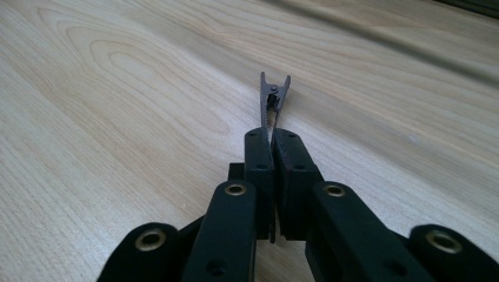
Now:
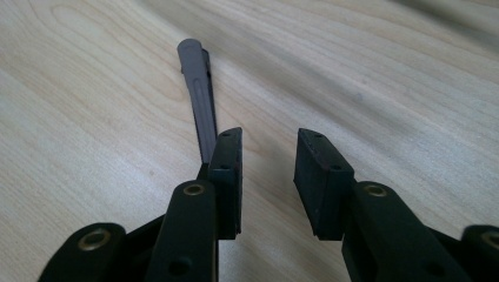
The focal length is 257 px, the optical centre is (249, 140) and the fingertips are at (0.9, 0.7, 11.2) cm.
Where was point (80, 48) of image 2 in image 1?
[128, 84]
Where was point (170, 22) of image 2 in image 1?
[218, 68]
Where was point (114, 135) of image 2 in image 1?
[147, 164]
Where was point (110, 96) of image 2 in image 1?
[149, 126]
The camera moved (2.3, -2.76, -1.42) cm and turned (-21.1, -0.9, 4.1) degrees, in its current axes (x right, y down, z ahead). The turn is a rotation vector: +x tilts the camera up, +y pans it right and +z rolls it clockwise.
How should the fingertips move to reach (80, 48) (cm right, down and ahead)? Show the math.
Match in image 1: (128, 84)
Lens distortion: small
With the camera's turn undone = (128, 84) rotated by (21.1, 0.9, -4.1) degrees = (106, -17)
Shift in y = -17 − 48 = -65 px
Pixels from centre = -17 − 140 = -157 px
Depth = (focal length × move down − pixels from centre × move ahead) / shift = (257 × (-2.76) − (-157) × (-1.42)) / (-65) = (-709.32 − 222.94) / (-65) = -932.26 / (-65) = 14.3 cm
Right of the camera = (x − centre x) × depth / focal length = (80 − 249) × 14.3 / 257 = -9.4 cm
Down from the camera = (y − centre y) × depth / focal length = (48 − 140) × 14.3 / 257 = -5.1 cm
From the fingertips = (right, down, depth) − fingertips = (-9.4, -5.1, 14.3) − (0.9, 0.7, 11.2) = (-10.3, -5.8, 3.1) cm
Between the fingers? no
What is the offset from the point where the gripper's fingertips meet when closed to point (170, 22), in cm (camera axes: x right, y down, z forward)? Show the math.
Match in image 1: (218, 68)
Lens distortion: small
With the camera's turn undone = (218, 68) rotated by (21.1, 0.9, -4.1) degrees = (206, -48)
Shift in y = -48 − 22 = -70 px
Pixels from centre = -48 − 140 = -188 px
Depth = (focal length × move down − pixels from centre × move ahead) / shift = (257 × (-2.76) − (-188) × (-1.42)) / (-70) = (-709.32 − 266.96) / (-70) = -976.28 / (-70) = 13.9 cm
Right of the camera = (x − centre x) × depth / focal length = (170 − 249) × 13.9 / 257 = -4.3 cm
Down from the camera = (y − centre y) × depth / focal length = (22 − 140) × 13.9 / 257 = -6.4 cm
From the fingertips = (right, down, depth) − fingertips = (-4.3, -6.4, 13.9) − (0.9, 0.7, 11.2) = (-5.2, -7.1, 2.7) cm
Between the fingers? no
